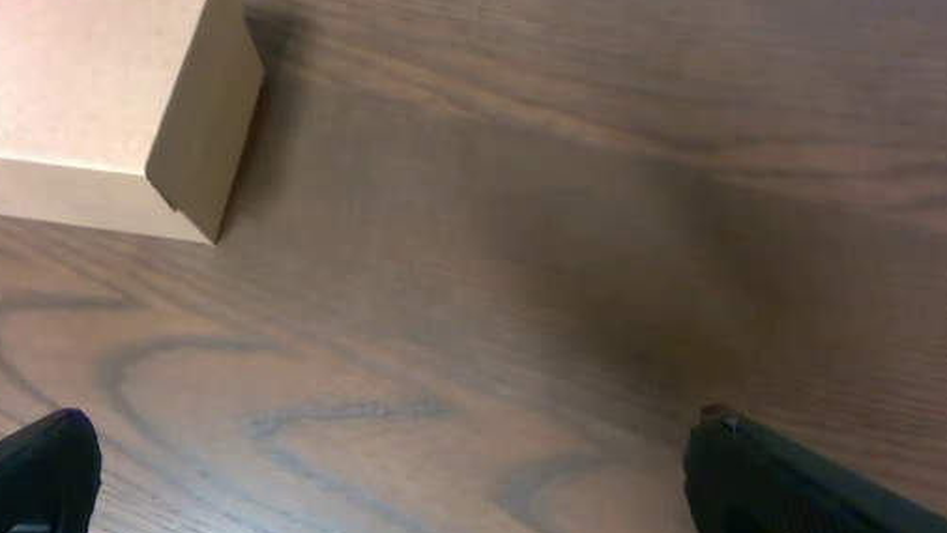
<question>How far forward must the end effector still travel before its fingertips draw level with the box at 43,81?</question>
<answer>9.3 in</answer>
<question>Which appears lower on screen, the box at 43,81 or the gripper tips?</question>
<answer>The gripper tips</answer>
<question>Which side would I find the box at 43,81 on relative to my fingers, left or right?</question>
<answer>Left</answer>
